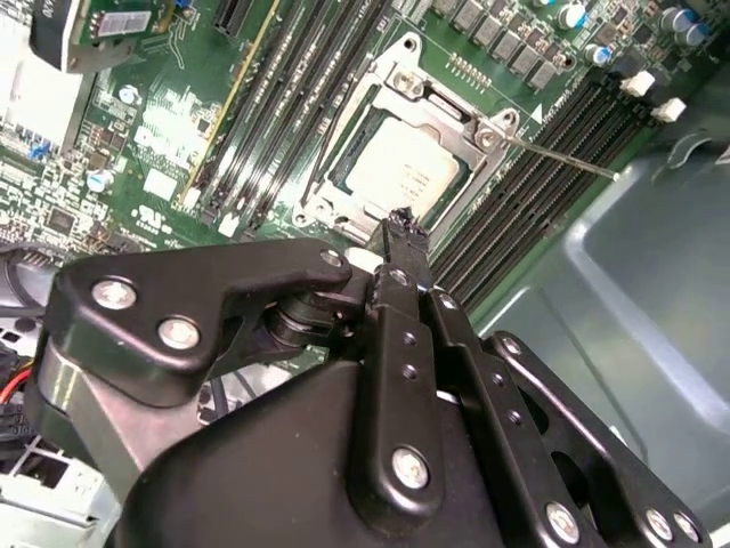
Is the point at x=550, y=262 or the point at x=564, y=77 the nearer one?
Options: the point at x=564, y=77 | the point at x=550, y=262
the point at x=564, y=77
Is the point at x=162, y=313 or the point at x=585, y=501 the nearer one?
Options: the point at x=162, y=313 | the point at x=585, y=501
the point at x=162, y=313
Is the point at x=520, y=248 or the point at x=372, y=461 the nearer one?
Options: the point at x=520, y=248 | the point at x=372, y=461
the point at x=372, y=461
Range to the point at x=314, y=21?
Options: 18.2 centimeters | 8.6 centimeters
18.2 centimeters
what's the real distance the point at x=520, y=248 to the point at x=162, y=313
Options: 20.2 centimeters | 10.0 centimeters
20.2 centimeters
